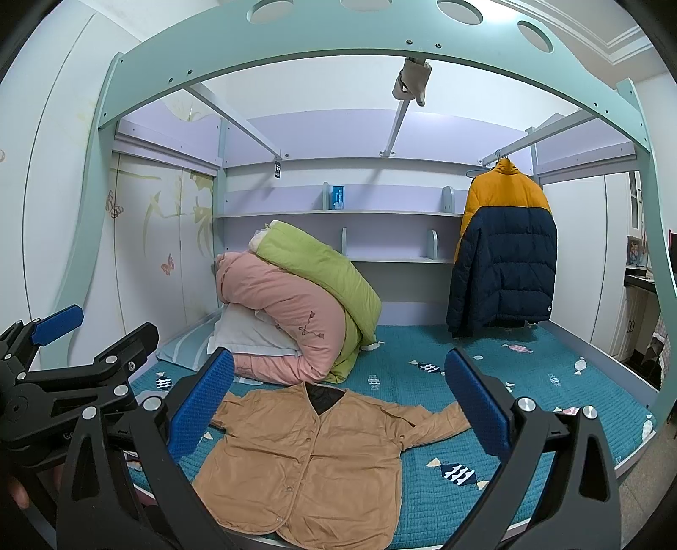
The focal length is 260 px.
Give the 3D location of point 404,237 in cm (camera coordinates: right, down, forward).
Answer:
(34.4, -20.8, 129.0)

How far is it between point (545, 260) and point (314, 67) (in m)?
1.599

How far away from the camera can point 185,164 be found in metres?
1.005

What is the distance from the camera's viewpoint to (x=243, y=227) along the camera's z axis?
138.3 cm

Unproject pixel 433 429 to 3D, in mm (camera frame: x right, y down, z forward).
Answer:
(257, 402, 581)

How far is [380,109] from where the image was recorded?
1.183 m

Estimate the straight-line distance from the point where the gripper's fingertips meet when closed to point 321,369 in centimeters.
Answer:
76.9

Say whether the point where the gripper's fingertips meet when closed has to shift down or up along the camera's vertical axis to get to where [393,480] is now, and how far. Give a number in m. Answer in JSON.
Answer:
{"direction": "down", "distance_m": 0.410}

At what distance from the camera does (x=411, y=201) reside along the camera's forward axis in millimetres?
1280

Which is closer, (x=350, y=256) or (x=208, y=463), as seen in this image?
(x=208, y=463)

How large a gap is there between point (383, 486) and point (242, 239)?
4.377ft

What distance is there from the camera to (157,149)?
0.793 m

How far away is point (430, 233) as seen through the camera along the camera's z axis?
4.038 ft

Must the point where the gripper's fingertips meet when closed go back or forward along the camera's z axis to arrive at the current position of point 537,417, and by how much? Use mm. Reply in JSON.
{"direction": "back", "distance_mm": 74}

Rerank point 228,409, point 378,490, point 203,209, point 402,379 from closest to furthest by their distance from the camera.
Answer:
1. point 378,490
2. point 228,409
3. point 402,379
4. point 203,209

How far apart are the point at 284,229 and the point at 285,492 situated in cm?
90.1

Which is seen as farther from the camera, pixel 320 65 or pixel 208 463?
pixel 320 65

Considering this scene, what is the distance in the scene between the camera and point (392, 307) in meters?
1.383

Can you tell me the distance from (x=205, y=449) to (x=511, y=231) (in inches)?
54.13

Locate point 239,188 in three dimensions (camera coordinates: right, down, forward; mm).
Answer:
(-548, -511, 1348)

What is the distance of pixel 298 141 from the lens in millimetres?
1253

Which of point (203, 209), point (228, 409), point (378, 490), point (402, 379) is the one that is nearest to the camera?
point (378, 490)

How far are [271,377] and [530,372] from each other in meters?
1.018

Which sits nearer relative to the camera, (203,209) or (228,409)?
(228,409)

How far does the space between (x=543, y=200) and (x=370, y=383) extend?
113.6cm

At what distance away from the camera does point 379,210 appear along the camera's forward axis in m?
1.296

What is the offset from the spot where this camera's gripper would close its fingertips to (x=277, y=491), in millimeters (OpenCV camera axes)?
(-125, 411, 276)
